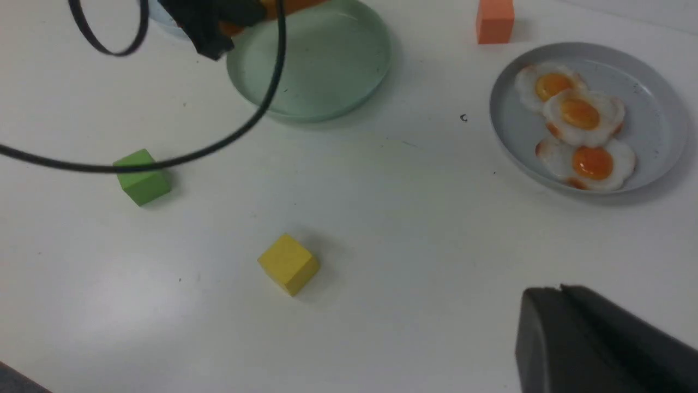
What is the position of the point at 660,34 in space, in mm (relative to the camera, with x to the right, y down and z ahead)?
(376, -201, 601)

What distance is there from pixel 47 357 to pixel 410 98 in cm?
44.5

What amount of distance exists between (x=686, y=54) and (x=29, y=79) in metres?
0.792

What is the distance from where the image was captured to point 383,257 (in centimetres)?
47.6

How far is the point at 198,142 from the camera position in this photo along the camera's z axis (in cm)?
55.1

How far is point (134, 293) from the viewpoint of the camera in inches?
18.44

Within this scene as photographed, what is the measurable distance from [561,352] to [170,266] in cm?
44.7

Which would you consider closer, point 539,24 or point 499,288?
point 499,288

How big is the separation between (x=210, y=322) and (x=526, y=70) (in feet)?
1.417

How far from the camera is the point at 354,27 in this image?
62.7 centimetres

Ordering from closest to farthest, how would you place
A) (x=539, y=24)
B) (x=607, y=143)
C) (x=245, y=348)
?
1. (x=245, y=348)
2. (x=607, y=143)
3. (x=539, y=24)

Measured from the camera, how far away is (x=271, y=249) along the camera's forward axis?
17.61 inches

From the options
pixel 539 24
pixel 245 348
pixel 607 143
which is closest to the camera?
pixel 245 348

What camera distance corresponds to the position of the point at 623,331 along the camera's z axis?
94 millimetres

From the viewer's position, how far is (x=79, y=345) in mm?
447

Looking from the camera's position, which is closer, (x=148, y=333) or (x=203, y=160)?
(x=148, y=333)

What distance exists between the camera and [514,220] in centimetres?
48.8

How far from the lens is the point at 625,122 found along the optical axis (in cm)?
53.6

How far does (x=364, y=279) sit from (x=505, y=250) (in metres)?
0.137

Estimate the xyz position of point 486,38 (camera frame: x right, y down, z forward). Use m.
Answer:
(0.162, -0.193, 0.593)

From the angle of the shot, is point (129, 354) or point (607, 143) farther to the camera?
point (607, 143)

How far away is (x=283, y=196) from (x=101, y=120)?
240 millimetres

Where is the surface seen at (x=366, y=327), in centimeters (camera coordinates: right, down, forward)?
(1.5, 11.4, 44.3)
